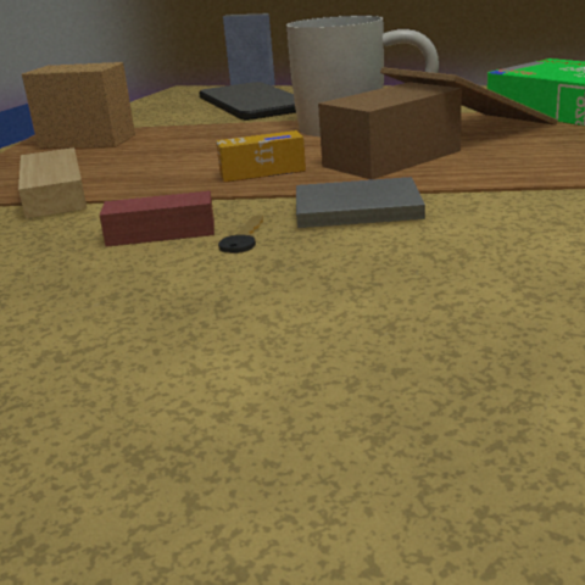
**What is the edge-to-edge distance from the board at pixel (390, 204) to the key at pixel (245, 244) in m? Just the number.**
0.019

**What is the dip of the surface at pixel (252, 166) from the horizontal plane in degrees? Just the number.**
90

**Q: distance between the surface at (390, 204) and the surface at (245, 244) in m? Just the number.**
0.081

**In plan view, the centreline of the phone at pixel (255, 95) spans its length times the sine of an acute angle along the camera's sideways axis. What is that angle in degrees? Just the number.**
20

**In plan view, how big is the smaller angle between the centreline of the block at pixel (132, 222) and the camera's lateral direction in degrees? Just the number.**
6

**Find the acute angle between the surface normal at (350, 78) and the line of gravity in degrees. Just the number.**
88

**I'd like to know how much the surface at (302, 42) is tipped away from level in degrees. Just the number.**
90

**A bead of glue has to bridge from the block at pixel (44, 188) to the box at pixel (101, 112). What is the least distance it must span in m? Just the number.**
0.070

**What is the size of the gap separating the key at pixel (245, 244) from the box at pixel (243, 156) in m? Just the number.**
0.074

